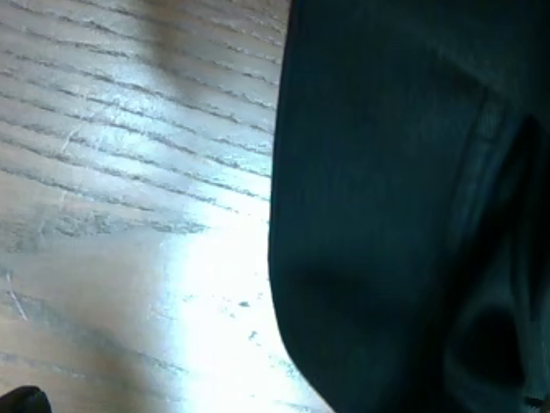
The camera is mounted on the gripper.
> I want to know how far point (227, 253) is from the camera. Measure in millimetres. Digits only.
184
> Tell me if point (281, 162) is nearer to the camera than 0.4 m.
Yes
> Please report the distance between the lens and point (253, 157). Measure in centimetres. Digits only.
16.7
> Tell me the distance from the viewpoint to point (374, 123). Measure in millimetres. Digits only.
156
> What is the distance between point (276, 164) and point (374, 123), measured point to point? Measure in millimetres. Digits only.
33
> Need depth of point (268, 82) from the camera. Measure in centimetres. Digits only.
15.5
